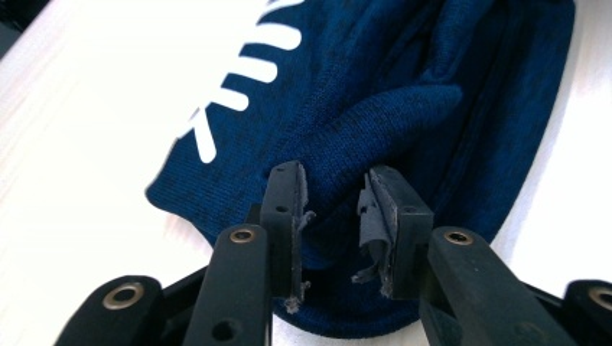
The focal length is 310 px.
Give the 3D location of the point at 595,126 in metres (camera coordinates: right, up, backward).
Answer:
(0.140, 0.023, -0.151)

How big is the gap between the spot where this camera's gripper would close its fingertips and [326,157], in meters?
0.013

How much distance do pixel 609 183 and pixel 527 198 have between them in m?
0.033

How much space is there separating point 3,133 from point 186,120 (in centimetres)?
23.0

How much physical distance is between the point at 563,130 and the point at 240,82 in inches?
7.08

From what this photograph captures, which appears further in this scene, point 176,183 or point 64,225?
point 64,225

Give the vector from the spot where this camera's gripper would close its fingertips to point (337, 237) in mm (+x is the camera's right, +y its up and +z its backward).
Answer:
(3, -18, -9)

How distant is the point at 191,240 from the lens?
19.2 cm

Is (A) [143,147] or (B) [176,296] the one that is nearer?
(B) [176,296]

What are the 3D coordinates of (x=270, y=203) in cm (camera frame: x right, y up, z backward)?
(-0.9, -0.8, -8.1)

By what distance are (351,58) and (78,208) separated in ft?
0.744

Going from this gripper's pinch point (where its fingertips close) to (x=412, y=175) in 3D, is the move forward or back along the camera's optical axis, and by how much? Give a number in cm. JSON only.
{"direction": "forward", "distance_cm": 4.0}

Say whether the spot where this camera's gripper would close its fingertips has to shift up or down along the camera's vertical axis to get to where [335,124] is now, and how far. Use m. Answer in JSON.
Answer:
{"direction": "up", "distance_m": 0.026}

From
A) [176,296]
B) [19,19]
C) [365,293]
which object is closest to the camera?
[176,296]

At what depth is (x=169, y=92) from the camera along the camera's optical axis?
25.9cm

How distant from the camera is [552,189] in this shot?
0.475ft

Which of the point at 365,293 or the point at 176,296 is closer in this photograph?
the point at 176,296

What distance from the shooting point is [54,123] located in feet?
0.967

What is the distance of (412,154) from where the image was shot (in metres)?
0.155

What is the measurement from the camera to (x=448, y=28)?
0.484 feet

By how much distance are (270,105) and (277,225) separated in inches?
4.74

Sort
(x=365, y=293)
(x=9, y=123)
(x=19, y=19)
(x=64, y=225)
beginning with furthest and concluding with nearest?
(x=19, y=19) → (x=9, y=123) → (x=64, y=225) → (x=365, y=293)

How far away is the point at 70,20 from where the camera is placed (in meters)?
0.380

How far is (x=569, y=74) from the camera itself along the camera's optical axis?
16.5cm

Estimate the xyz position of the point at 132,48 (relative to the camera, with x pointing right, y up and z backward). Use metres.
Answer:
(-0.172, 0.123, -0.307)

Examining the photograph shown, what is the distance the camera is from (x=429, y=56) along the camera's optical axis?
0.153 metres

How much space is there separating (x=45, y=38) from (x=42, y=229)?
281 millimetres
